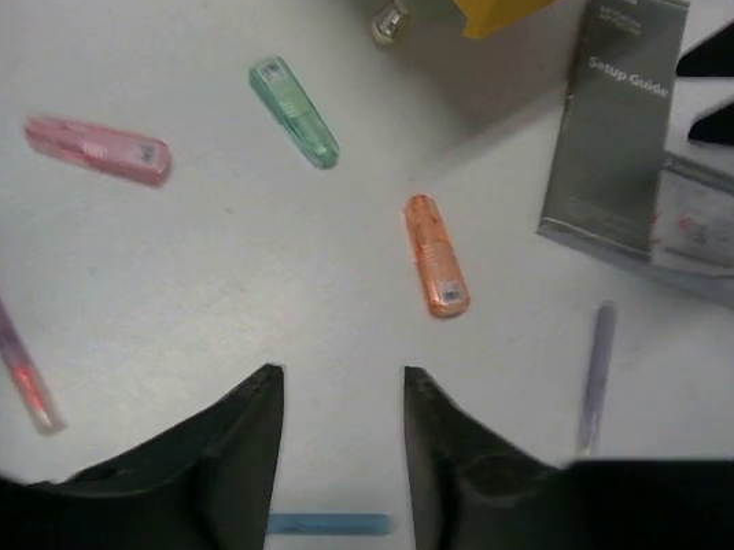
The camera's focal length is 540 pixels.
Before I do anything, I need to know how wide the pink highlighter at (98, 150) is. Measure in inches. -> 1.1 in
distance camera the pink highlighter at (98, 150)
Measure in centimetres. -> 32.9 cm
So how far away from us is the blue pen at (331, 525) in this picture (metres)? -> 0.309 m
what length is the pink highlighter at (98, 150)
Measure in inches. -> 3.5 in
